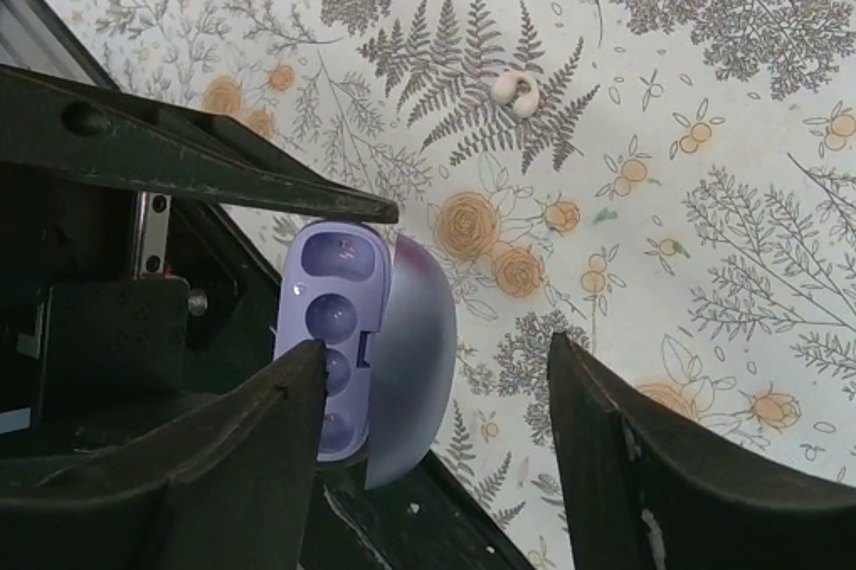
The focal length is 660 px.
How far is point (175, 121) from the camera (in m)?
0.192
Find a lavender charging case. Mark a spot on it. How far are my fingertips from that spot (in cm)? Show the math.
Where the fingertips would meet: pixel (436, 353), depth ≈ 14.9 cm
Lavender charging case: pixel (384, 318), depth ≈ 16.6 cm
Ahead = object depth - fingertip depth = 16.6 - 14.9 = 1.7 cm
Right of the fingertips ≈ -1.3 cm
Down from the fingertips ≈ -0.6 cm
Straight-line distance = √(ahead² + right² + down²) = √(1.7² + (-1.3)² + (-0.6)²) = 2.2 cm
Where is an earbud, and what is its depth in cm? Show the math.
Location: (503, 91)
Edges: (498, 77), (537, 106)
Size in the image = √((537 - 498)² + (106 - 77)²) = 49 px
True size ≈ 2.7 cm
Depth = focal length × true size / size in the image = 660 × 2.7 / 49 = 36.4 cm
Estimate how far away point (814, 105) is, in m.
0.302
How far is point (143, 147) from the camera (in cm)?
15.9
